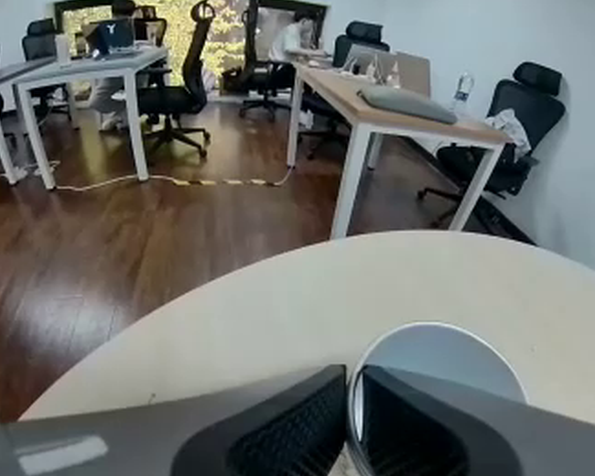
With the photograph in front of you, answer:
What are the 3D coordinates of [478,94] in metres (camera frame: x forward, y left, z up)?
(1.598, -1.292, 1.096)

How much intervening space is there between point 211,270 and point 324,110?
1.398m

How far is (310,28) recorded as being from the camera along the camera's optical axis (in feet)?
7.654

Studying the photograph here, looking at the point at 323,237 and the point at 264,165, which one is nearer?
the point at 323,237

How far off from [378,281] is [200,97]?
2021 millimetres

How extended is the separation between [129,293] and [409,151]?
2.489 metres

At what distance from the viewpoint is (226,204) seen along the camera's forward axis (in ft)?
5.040

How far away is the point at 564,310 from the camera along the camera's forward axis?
7.94 inches

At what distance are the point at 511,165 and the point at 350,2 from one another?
8.818 feet

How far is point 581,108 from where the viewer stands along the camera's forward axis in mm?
881

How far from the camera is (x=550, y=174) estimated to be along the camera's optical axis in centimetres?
114.5

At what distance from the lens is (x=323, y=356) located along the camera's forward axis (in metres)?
0.172

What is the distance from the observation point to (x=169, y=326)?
0.618 ft

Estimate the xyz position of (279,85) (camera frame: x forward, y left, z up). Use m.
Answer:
(2.507, 0.224, 1.475)

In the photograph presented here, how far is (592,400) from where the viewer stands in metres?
0.124

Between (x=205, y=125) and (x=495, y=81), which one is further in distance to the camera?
(x=205, y=125)

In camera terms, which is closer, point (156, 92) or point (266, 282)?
point (266, 282)

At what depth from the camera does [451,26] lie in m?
1.733

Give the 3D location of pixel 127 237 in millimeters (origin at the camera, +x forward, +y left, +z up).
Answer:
(1282, 825, 4)

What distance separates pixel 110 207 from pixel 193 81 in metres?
0.962

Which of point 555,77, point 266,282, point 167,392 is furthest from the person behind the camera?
point 555,77

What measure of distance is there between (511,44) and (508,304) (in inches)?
81.44

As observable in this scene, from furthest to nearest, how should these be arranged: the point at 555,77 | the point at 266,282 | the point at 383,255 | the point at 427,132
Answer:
the point at 555,77, the point at 427,132, the point at 383,255, the point at 266,282
